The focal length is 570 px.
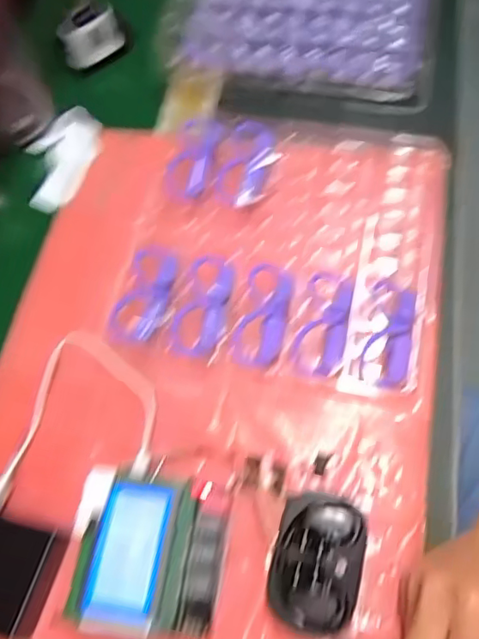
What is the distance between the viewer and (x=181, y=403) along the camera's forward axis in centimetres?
44.6

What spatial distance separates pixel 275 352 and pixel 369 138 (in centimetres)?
22.2

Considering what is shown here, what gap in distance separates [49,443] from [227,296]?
173mm

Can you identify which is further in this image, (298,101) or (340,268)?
(298,101)

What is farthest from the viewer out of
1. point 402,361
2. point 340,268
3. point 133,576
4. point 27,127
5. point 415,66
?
point 27,127

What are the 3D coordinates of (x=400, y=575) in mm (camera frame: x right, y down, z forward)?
(110, 174, 374)

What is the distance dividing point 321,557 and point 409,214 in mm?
288

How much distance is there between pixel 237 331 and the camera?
438 mm

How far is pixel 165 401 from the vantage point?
446mm

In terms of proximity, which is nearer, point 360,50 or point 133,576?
point 133,576

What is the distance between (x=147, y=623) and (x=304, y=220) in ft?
1.066

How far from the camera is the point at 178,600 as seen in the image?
0.358 metres

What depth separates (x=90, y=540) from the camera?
0.365m

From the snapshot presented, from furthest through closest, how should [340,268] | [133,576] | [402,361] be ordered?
[340,268] → [402,361] → [133,576]

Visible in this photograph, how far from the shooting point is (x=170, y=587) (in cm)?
36.1

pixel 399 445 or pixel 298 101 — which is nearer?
pixel 399 445

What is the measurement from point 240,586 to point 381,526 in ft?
0.346

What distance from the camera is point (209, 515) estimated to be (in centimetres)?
38.1

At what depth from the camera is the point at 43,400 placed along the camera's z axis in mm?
451

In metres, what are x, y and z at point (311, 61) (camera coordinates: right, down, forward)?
(0.070, -0.246, 0.552)

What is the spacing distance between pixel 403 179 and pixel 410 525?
0.291 m

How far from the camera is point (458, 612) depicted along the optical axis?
301 millimetres

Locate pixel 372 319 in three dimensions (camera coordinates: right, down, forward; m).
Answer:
(0.103, 0.000, 0.433)
